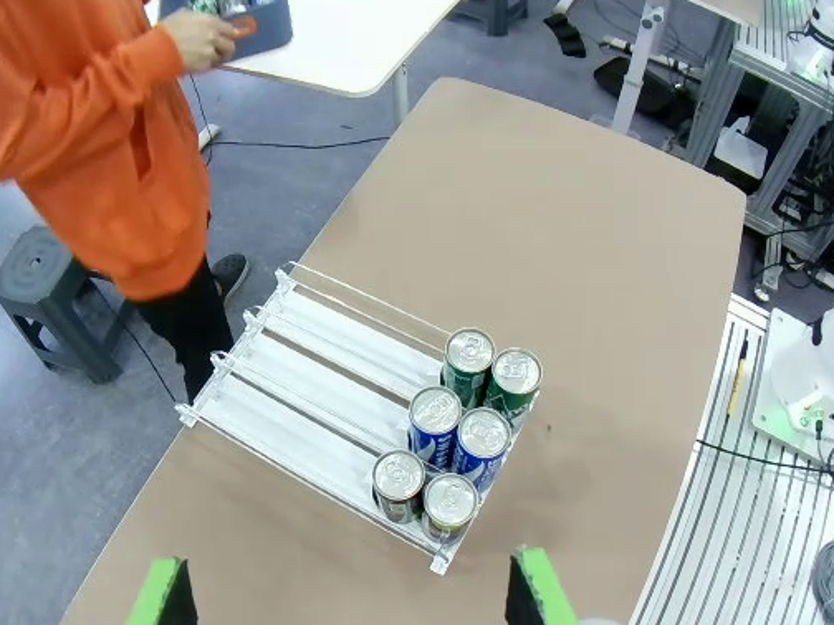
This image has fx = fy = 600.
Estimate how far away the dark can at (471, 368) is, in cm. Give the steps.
Real size ~ 4.7 cm
Endpoints: (443, 364), (489, 371)
Size in pixels = sqrt((489 - 443)**2 + (371 - 364)**2) = 47 px
Distance = focal length * real size / size in pixels = 600 * 4.7 / 47 = 60.0 cm
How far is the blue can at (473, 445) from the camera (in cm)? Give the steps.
Real size ~ 4.9 cm
Endpoints: (457, 439), (503, 458)
Size in pixels = sqrt((503 - 457)**2 + (458 - 439)**2) = 50 px
Distance = focal length * real size / size in pixels = 600 * 4.9 / 50 = 58.8 cm
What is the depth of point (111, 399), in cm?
180.1
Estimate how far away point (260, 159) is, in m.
2.19
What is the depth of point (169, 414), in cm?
176.5
